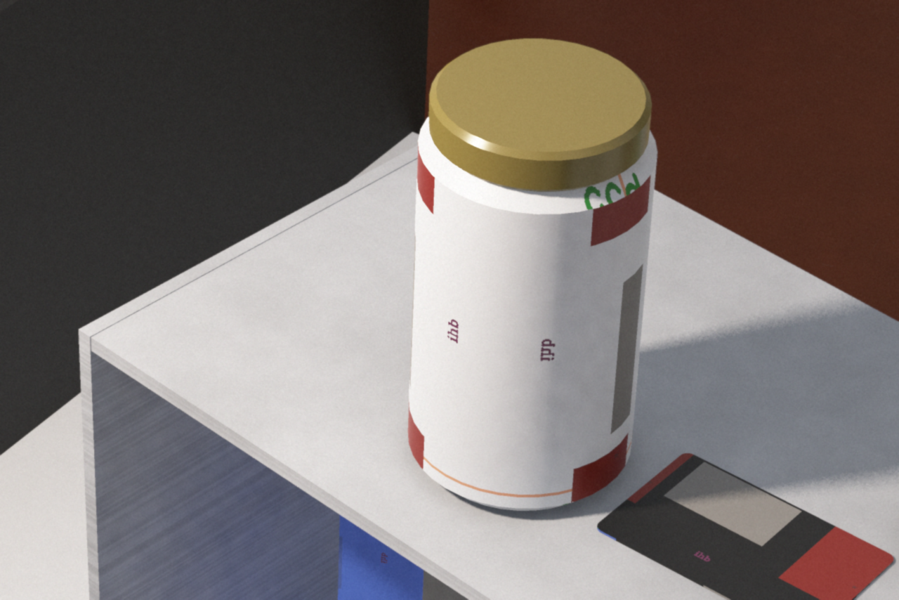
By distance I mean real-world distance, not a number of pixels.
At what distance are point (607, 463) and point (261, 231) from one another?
0.20 m

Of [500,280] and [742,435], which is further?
[742,435]

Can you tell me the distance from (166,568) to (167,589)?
0.036 feet

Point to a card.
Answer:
[741,537]

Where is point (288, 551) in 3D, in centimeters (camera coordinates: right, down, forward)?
(-6.5, 10.2, 131.0)

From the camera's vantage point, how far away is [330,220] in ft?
4.00

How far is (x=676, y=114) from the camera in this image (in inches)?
134.66

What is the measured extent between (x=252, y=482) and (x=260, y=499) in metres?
0.01

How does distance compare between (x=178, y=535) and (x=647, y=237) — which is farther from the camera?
(x=178, y=535)

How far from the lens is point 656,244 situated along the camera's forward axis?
1.22 m

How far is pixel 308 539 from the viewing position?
4.321ft

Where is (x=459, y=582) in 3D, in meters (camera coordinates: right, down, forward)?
(0.003, 0.092, 1.058)

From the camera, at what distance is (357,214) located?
1.22 m

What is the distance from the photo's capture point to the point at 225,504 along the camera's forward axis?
1263 mm

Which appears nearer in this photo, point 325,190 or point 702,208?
point 325,190

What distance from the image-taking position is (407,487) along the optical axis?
1.09m

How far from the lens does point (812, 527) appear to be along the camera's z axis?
108.3 centimetres

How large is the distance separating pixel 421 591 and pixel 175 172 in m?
0.41
